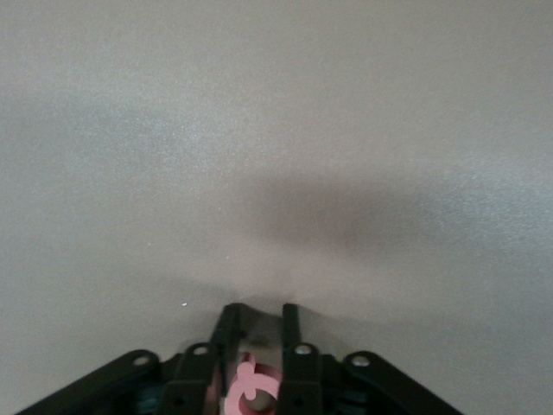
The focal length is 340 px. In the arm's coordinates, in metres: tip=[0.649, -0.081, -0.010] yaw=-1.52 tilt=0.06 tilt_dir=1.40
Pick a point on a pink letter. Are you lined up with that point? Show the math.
Pink letter: pixel (252, 387)
Where the gripper would land: (258, 337)
Error right in the image ≈ -0.002 m
Error up in the image ≈ -0.019 m
Image right, in the arm's axes = (cos(yaw), sin(yaw)) = (cos(-1.52), sin(-1.52)) = (0.051, -0.999)
Image up, in the arm's axes = (-sin(yaw), cos(yaw)) = (0.999, 0.051)
Move = error right × image right + error up × image up = -0.002 × (0.051, -0.999) + (-0.019) × (0.999, 0.051) = (-0.019, 0.001) m
Goal = tip + move = (0.649, -0.081) + (-0.019, 0.001) = (0.630, -0.080) m
Distance to move = √((-0.019)² + 0.001²) = 0.019 m
Lined up (within 0.02 m)? 0.019 < 0.02, so yes
